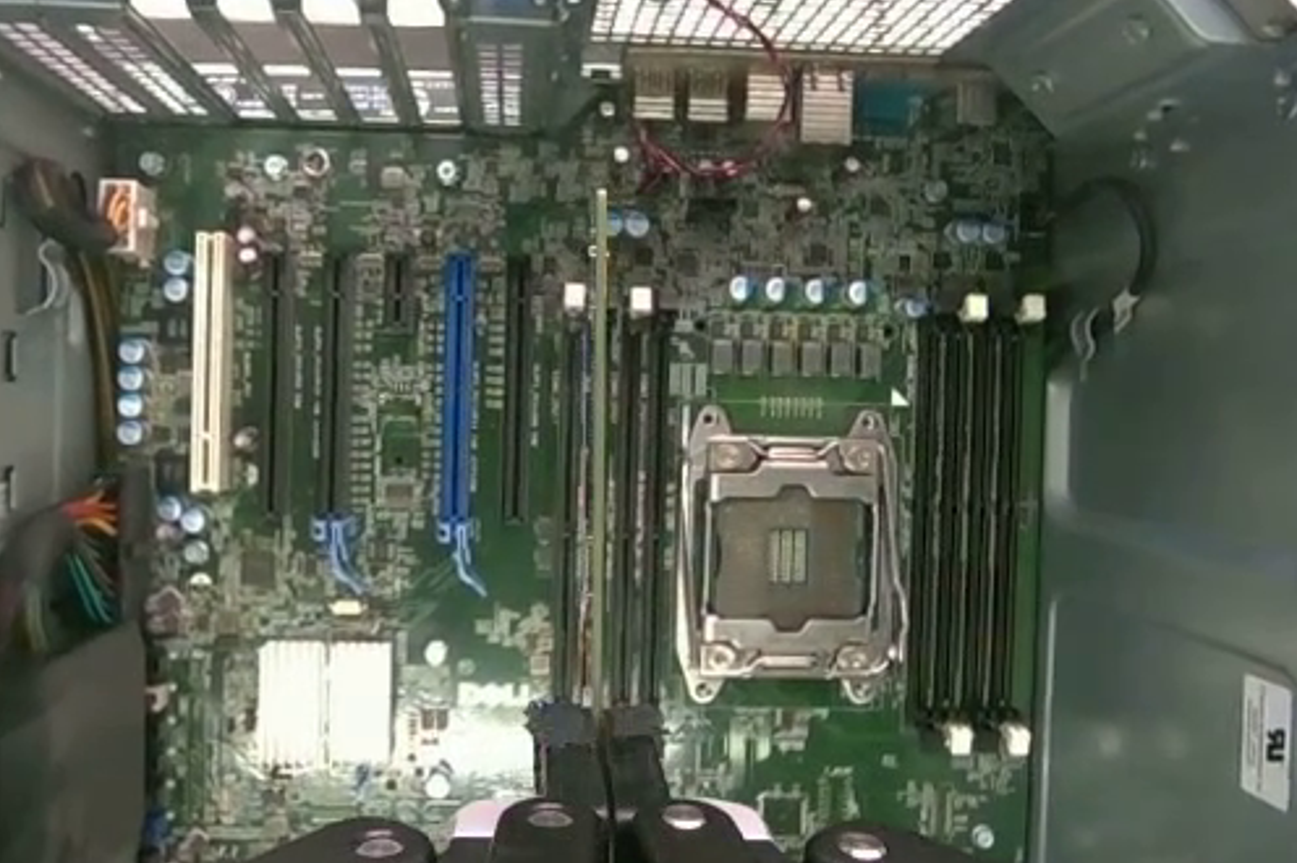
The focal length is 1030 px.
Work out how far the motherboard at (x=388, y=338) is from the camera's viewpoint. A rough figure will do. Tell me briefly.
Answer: It's 353 mm away.
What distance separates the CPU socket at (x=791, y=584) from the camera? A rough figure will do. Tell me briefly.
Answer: Estimated at 358 mm.
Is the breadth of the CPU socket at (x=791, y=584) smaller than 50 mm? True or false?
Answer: false
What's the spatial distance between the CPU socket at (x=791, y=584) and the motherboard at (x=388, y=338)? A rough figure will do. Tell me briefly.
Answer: Best guess: 163 mm.
